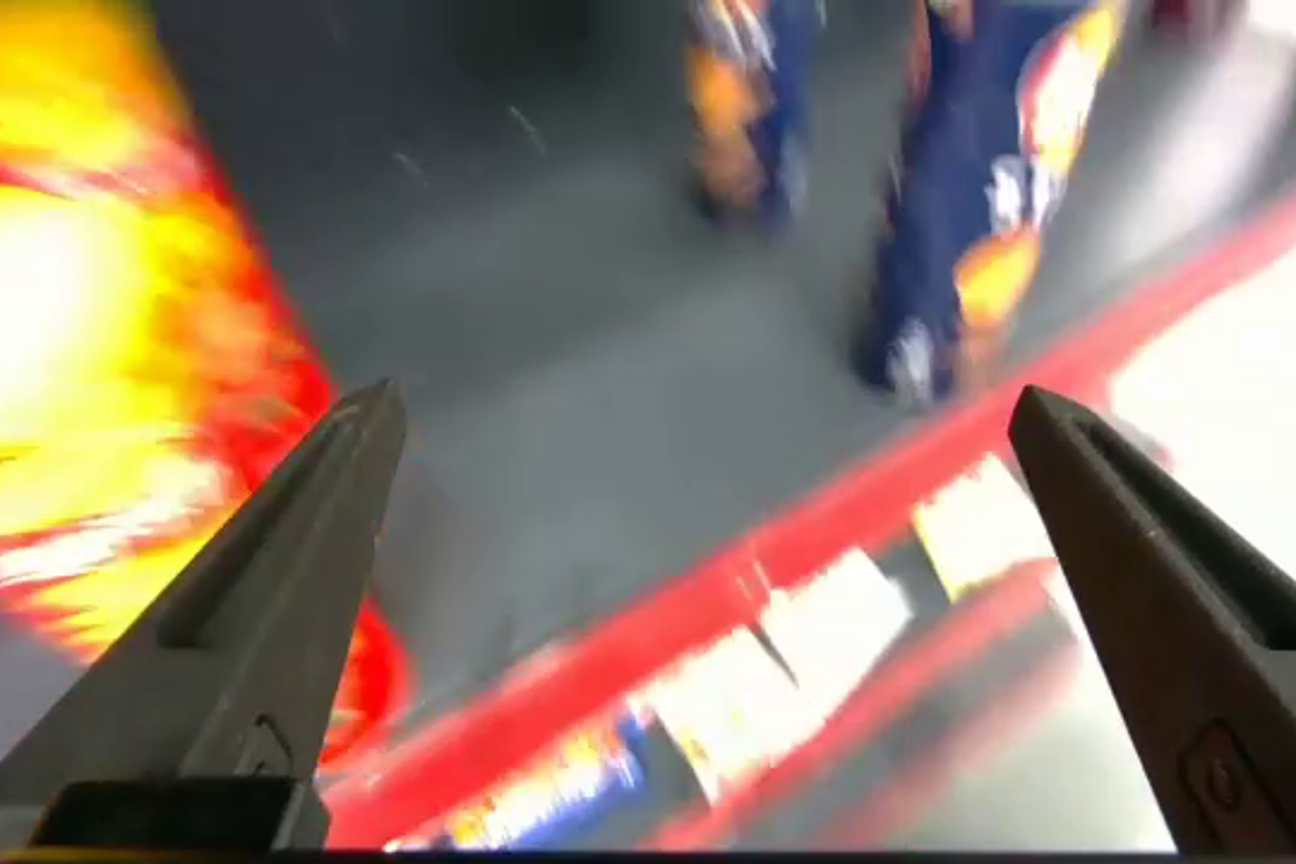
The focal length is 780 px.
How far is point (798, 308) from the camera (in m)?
0.441
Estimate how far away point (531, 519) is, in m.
0.356
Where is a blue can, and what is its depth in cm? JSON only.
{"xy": [1009, 56], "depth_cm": 26.5}
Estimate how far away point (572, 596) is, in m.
0.328
